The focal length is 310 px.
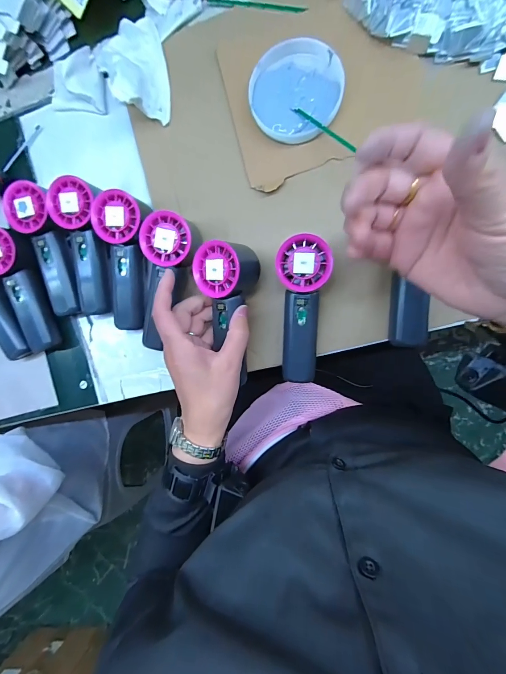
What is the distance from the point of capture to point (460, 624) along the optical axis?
144 millimetres

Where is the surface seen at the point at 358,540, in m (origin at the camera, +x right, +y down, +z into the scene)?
(0.066, 0.127, 0.196)

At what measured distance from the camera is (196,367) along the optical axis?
302 mm

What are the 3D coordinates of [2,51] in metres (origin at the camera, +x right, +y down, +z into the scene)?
(-0.303, -0.346, 0.380)

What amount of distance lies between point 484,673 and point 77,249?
460 millimetres

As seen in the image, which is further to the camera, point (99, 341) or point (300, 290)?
point (99, 341)

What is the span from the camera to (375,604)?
0.157 m

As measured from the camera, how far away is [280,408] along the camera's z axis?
0.415 metres

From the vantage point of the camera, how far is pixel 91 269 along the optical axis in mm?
379

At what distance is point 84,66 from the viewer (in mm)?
381

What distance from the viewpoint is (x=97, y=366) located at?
0.417m

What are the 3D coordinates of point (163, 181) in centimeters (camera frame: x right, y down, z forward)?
(-11.1, -19.3, 38.8)

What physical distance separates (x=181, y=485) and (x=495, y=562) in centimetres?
25.3

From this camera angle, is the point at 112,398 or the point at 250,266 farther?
the point at 112,398

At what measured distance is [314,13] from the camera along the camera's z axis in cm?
35.0

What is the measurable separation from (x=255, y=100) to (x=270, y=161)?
0.217ft

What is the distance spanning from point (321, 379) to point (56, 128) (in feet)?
1.608

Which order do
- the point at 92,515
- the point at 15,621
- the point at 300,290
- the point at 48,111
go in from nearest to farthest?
the point at 300,290
the point at 48,111
the point at 92,515
the point at 15,621

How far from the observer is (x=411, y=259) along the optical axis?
0.738 feet

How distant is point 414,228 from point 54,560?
29.51 inches

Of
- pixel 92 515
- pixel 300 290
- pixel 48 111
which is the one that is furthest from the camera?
pixel 92 515

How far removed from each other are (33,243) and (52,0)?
0.998 ft

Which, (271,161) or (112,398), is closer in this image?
(271,161)
